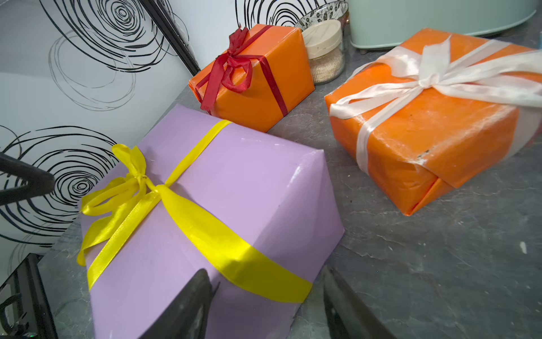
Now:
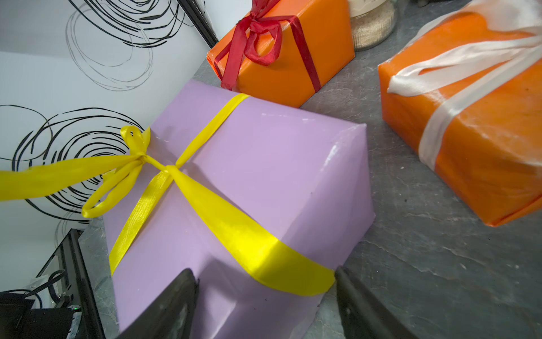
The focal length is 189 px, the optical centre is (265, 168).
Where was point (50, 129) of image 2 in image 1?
[19, 145]
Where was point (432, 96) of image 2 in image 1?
[357, 119]
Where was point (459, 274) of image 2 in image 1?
[387, 255]
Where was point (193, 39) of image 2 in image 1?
[176, 67]
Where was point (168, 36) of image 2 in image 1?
[152, 63]
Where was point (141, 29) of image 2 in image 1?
[126, 55]
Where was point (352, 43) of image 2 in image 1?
[311, 78]
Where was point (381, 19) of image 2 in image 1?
[333, 61]
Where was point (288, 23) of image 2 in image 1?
[257, 61]
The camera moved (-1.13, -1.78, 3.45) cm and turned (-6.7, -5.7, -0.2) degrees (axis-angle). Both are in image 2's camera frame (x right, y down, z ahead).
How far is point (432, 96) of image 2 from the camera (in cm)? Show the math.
Same point in image 1: (357, 119)
Lens distortion: small
Without the rotation = (357, 119) rotated by (6.7, 5.7, 0.2) degrees = (386, 91)
Parallax in x = 386 − 432 = -46 px
Pixels from centre = 386 − 265 = 121 px
Depth = (focal length × move right − pixels from centre × move ahead) / parallax = (189 × (-1.13) − 121 × 3.45) / (-46) = (-213.57 − 417.45) / (-46) = -631.02 / (-46) = 13.7 cm
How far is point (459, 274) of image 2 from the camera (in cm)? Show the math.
Same point in image 1: (387, 255)
Lens distortion: small, but non-square pixels can throw off triangulation
Estimated depth ≈ 14.4 cm
